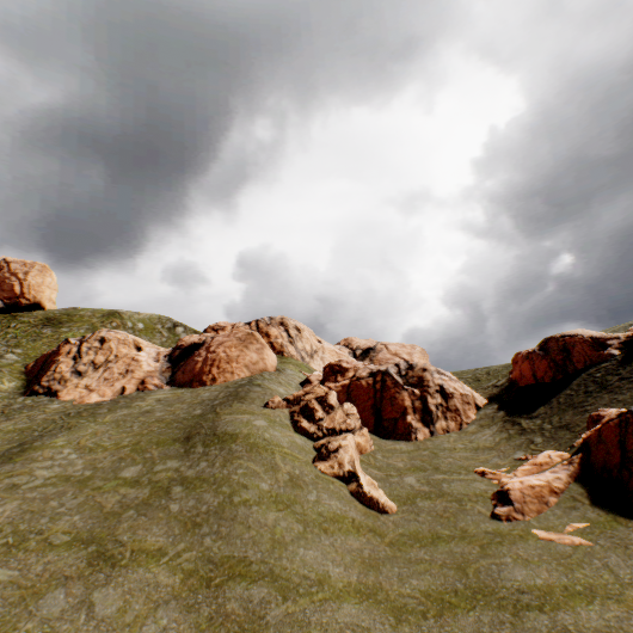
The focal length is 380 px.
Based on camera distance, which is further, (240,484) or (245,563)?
(240,484)

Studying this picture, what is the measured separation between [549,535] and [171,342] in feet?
175

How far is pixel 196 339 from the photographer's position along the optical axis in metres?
38.5

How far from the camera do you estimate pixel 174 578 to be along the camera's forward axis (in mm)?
11499

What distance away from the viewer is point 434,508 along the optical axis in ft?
51.7

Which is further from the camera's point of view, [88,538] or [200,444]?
[200,444]

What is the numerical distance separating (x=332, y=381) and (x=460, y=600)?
68.4 feet

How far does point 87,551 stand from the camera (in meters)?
12.5

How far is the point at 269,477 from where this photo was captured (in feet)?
53.7

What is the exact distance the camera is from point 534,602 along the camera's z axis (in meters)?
10.0

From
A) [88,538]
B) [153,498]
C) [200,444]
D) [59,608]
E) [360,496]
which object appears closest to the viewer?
[59,608]

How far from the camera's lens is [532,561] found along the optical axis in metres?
11.7

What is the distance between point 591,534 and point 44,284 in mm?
74482

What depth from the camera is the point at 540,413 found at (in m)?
23.4

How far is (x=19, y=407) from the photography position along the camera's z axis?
2997 centimetres

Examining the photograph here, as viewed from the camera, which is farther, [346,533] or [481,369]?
[481,369]

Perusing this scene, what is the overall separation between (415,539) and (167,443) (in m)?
12.5

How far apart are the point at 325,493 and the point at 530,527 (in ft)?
25.5

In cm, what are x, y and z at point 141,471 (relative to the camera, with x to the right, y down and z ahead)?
(-753, 672, 1712)

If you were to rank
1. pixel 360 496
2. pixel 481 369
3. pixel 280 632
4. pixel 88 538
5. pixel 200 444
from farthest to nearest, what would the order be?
pixel 481 369 → pixel 200 444 → pixel 360 496 → pixel 88 538 → pixel 280 632

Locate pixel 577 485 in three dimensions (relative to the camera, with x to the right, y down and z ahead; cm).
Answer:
(1076, 697, 1529)

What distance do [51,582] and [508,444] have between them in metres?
21.0

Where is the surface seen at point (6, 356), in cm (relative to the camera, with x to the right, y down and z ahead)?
(-3320, 434, 4301)
